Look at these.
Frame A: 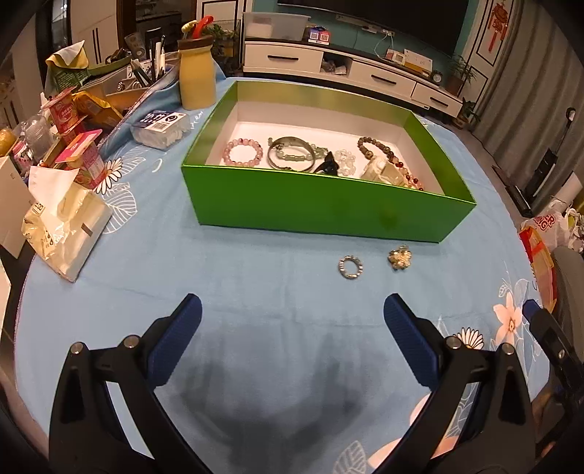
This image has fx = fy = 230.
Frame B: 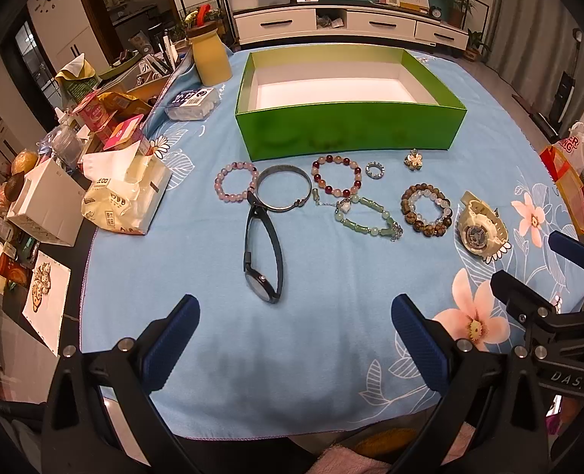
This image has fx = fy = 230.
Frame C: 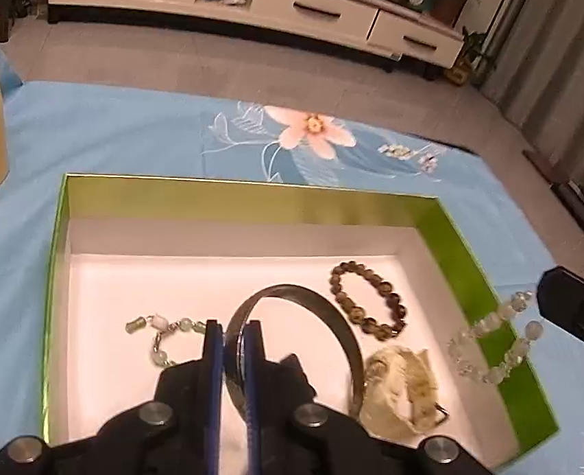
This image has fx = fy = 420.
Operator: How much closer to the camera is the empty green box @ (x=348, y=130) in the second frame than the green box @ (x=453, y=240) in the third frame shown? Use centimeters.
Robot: 7.3 centimeters.
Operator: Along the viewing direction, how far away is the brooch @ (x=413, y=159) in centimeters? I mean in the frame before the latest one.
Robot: 23.9 centimeters.
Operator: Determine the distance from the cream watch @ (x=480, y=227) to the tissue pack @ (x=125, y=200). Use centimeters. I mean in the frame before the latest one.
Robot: 37.3 centimeters.
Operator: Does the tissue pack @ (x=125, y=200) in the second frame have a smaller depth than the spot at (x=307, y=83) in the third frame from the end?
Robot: Yep.
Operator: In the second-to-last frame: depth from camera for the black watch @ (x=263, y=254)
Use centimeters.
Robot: 22.1 centimeters.
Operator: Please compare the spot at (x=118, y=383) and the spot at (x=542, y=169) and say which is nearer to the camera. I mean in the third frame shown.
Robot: The spot at (x=118, y=383).
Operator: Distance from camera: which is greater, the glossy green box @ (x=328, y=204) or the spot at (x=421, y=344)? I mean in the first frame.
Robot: The glossy green box @ (x=328, y=204).
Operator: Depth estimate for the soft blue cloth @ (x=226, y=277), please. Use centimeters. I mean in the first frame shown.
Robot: 17.8 centimeters.
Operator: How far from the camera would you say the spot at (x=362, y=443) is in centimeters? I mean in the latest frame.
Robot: 7.2 centimeters.
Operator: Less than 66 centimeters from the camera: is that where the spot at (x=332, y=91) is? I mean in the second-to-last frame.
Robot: Yep.
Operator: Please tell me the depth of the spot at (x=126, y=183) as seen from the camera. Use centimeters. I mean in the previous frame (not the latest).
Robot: 21.5 centimeters.
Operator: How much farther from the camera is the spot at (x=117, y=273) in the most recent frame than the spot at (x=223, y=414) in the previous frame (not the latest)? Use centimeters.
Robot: 10.3 centimeters.
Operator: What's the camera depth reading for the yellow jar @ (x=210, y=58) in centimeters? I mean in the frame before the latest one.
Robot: 33.5 centimeters.
